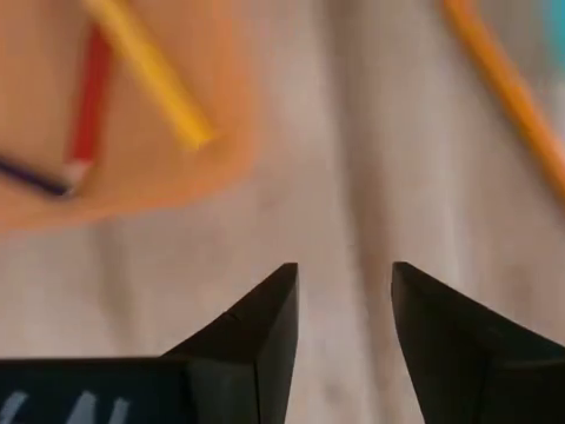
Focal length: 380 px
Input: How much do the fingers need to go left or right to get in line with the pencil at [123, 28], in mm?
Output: left: 80 mm
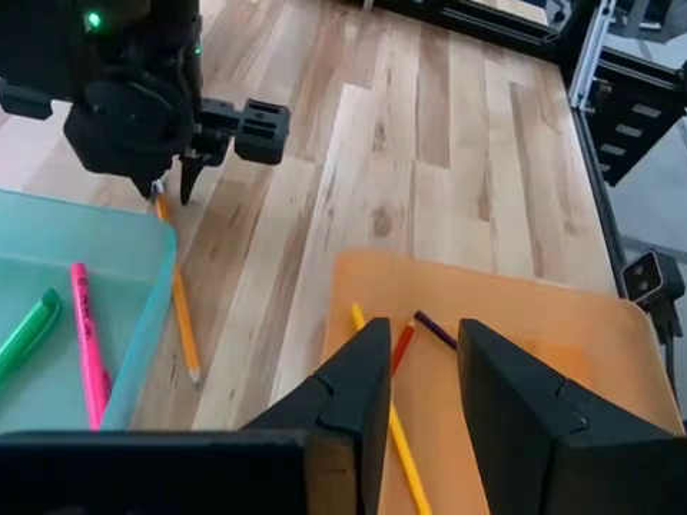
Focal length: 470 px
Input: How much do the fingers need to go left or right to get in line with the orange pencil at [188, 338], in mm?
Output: left: 150 mm
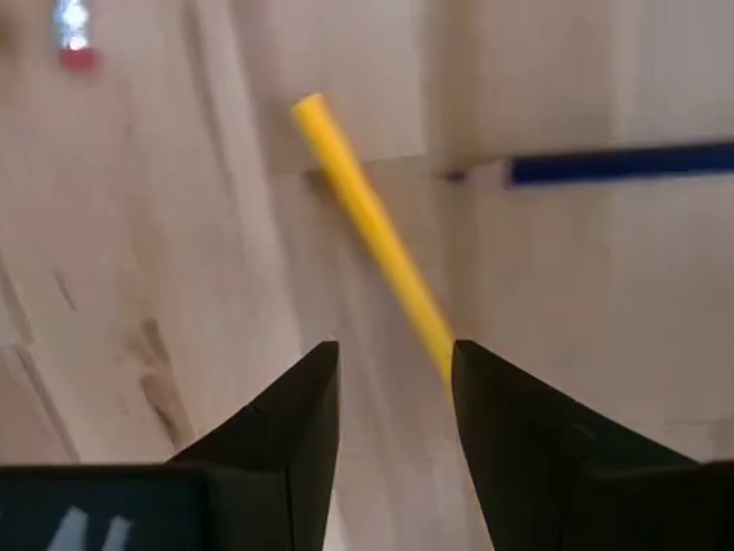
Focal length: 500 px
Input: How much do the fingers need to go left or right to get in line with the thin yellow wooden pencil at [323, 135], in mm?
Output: left: 19 mm
